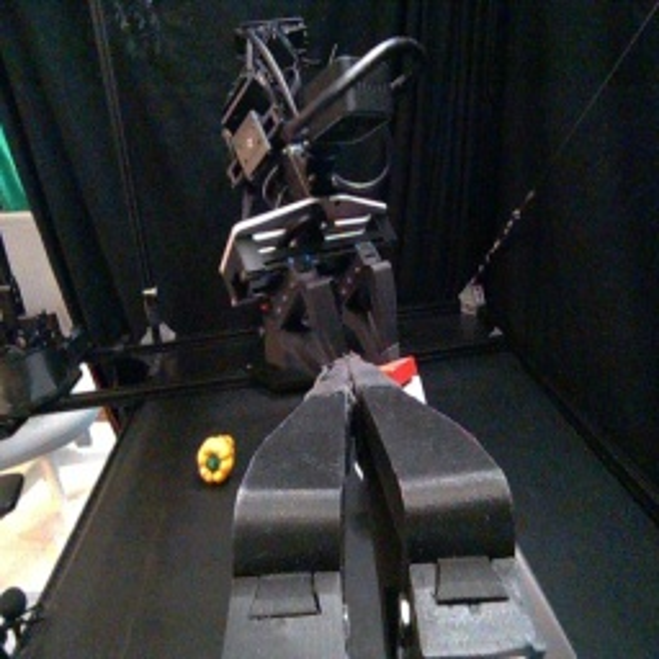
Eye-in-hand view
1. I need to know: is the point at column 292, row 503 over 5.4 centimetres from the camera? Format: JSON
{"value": true}
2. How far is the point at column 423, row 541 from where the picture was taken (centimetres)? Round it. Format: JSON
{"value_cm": 7}
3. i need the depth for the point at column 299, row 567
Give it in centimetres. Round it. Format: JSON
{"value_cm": 7}
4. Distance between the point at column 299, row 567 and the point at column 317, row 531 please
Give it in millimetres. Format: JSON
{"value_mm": 6}
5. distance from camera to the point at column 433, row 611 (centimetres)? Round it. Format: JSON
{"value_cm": 7}
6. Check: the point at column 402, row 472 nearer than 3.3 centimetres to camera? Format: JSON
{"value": false}
